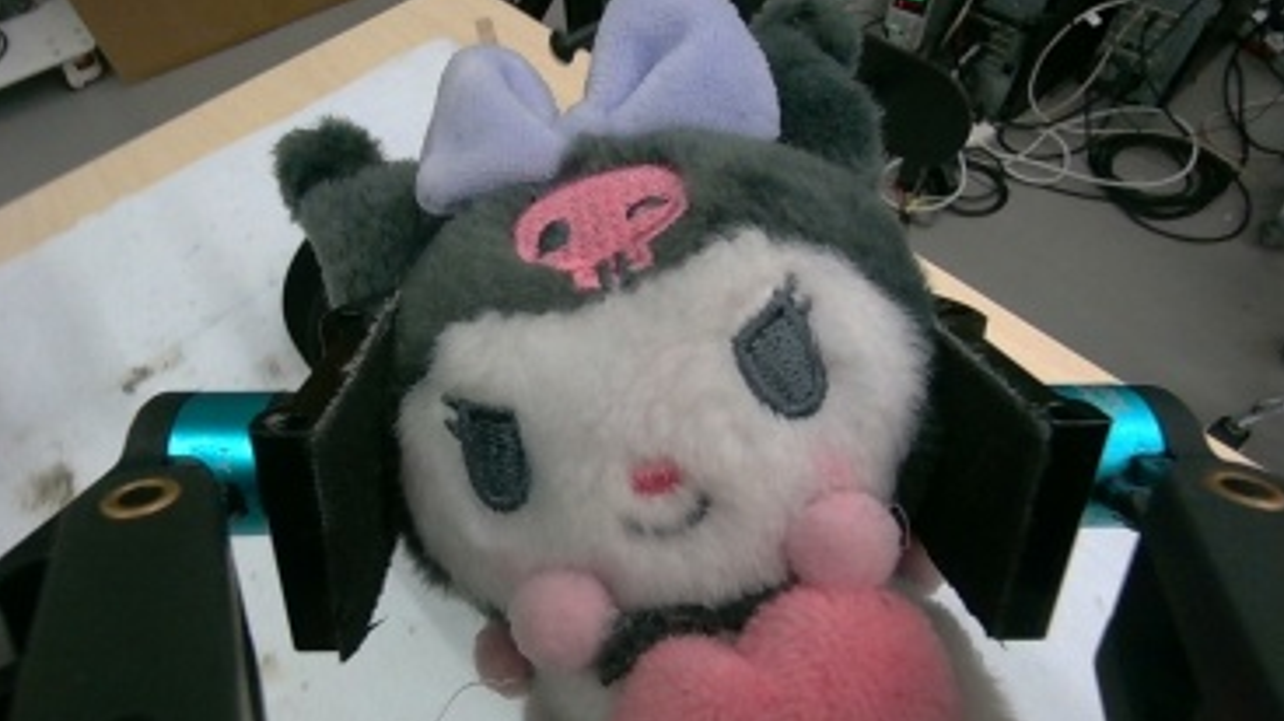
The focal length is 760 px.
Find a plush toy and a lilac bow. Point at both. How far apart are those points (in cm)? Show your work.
Plush toy: at (628, 257), depth ≈ 8.6 cm
Lilac bow: at (680, 68), depth ≈ 9.6 cm
Offset across the image ≈ 2.7 cm
Depth offset = 9.6 − 8.6 = 1.0 cm
Straight-line distance = √(offset across the image² + depth offset²) = √(2.7² + 1.0²) = 2.9 cm
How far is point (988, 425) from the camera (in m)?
0.083
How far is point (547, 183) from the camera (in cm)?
9.5
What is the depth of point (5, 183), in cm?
148.6
